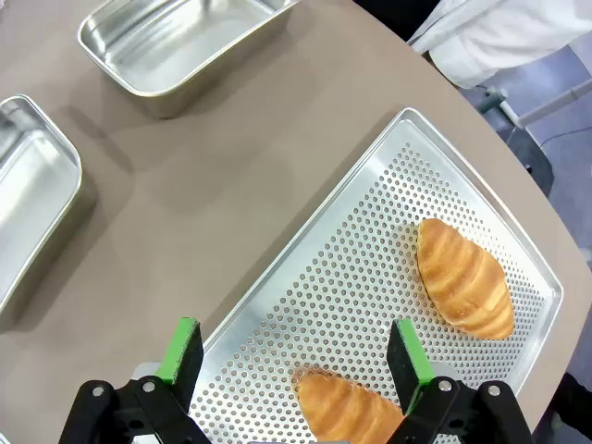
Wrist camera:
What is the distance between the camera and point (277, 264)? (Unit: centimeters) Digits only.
26.2

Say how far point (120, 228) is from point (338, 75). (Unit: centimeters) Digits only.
24.2

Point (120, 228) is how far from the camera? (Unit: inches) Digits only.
9.6

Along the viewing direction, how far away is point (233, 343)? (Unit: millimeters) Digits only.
247

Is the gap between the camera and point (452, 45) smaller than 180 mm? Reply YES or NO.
NO.

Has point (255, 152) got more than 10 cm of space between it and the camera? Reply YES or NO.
YES.

